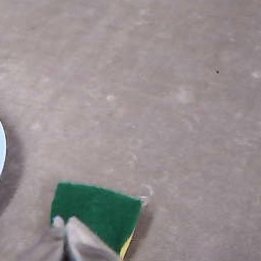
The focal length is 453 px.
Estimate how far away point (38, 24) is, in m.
0.568
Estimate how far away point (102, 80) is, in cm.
49.3
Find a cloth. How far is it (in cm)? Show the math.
Position in the image: (98, 217)
Opposite edges: (52, 200), (135, 229)
Apparent size = √((135 - 52)² + (229 - 200)²) = 88 px
Real size ≈ 6.6 cm
Distance from the camera = focal length × real size / apparent size = 453 × 6.6 / 88 = 34.0 cm
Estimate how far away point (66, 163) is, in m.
0.415
